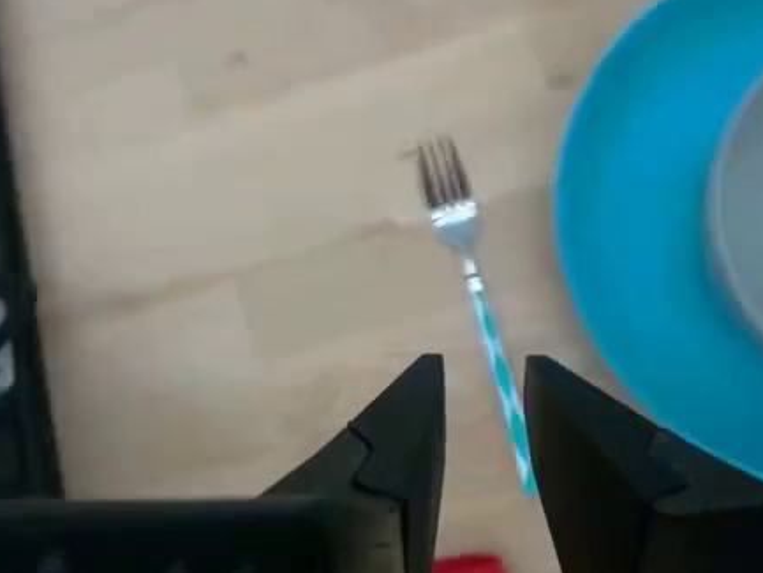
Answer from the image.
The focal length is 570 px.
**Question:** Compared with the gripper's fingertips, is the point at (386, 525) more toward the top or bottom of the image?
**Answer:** bottom

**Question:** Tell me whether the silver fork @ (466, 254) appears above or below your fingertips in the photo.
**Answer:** above

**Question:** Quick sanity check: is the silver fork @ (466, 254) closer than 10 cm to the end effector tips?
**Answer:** no

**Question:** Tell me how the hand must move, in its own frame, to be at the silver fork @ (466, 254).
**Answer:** right 0.4 cm / down 2.9 cm / forward 18.1 cm

